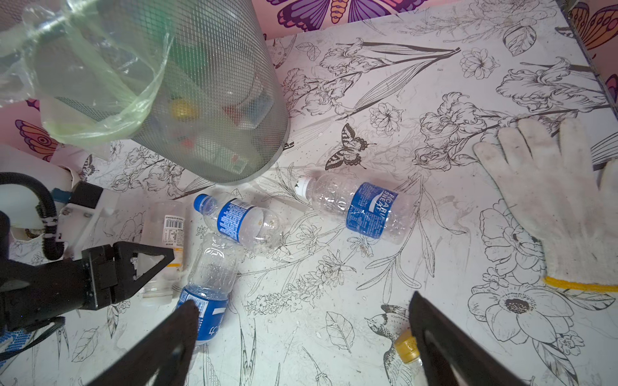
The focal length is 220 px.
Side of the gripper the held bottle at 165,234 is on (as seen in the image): left
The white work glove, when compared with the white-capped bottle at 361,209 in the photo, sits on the right.
